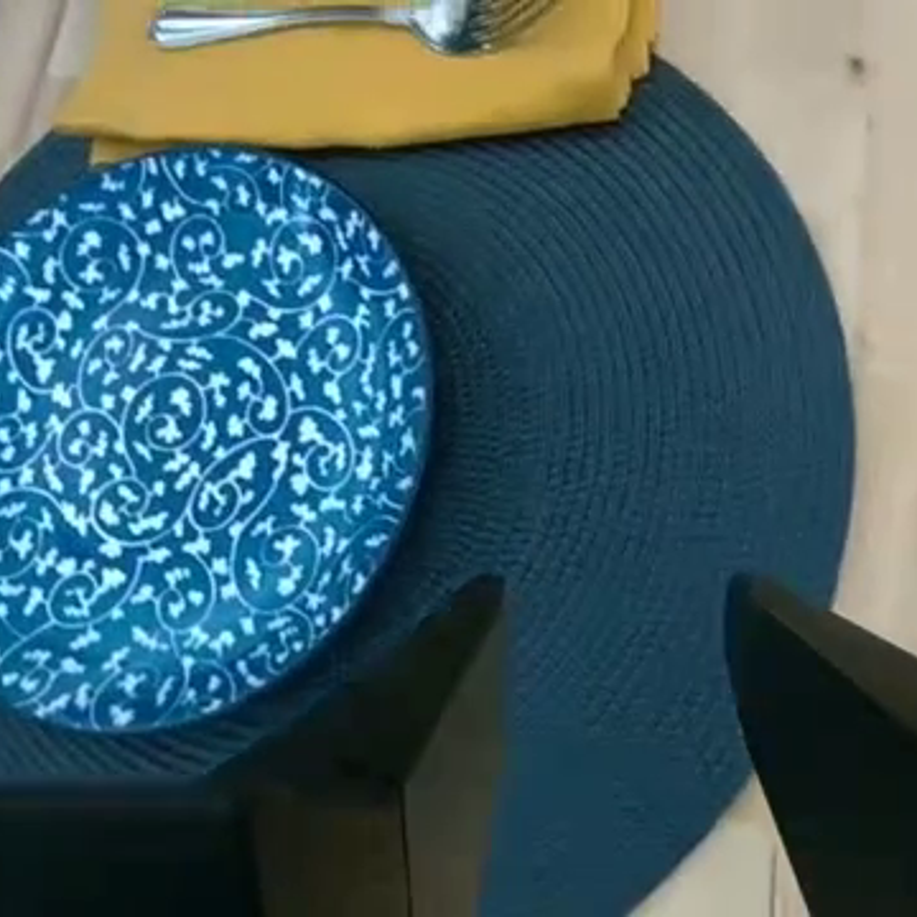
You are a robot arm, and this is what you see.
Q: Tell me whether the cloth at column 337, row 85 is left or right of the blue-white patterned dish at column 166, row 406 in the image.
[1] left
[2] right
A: [2] right
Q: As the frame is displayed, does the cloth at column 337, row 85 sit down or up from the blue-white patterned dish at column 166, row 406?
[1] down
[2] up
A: [2] up
